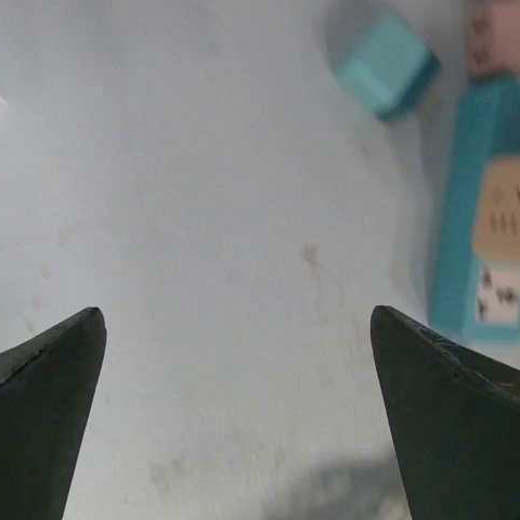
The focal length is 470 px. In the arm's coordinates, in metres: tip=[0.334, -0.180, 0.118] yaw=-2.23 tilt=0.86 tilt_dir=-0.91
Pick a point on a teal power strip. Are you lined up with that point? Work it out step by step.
Teal power strip: at (507, 111)
Going straight down, the gripper lands at: (183, 282)
Gap right in the image: about 0.186 m
Gap up in the image: about 0.099 m
Image right, in the arm's axes = (cos(yaw), sin(yaw)) = (cos(-2.23), sin(-2.23)) = (-0.612, -0.790)
Image up, in the arm's axes = (-sin(yaw), cos(yaw)) = (0.790, -0.612)
Move = gap right * image right + gap up * image up = 0.186 * (-0.612, -0.790) + 0.099 * (0.790, -0.612) = (-0.036, -0.208) m
Goal = tip + move = (0.334, -0.180) + (-0.036, -0.208) = (0.298, -0.388) m
Length of the move = sqrt((-0.036)^2 + (-0.208)^2) = 0.211 m
Lined up (within 0.02 m)? 0.211 >= 0.02, so no
